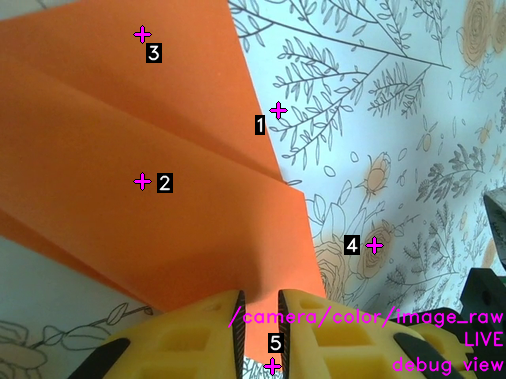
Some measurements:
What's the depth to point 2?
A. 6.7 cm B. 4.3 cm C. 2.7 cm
A. 6.7 cm

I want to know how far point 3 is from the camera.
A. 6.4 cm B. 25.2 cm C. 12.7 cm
A. 6.4 cm

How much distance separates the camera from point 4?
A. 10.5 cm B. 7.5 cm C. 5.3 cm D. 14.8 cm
D. 14.8 cm

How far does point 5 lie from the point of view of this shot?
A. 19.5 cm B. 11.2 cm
B. 11.2 cm

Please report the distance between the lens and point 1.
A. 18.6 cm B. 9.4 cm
B. 9.4 cm

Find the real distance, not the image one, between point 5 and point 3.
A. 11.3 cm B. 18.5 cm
A. 11.3 cm

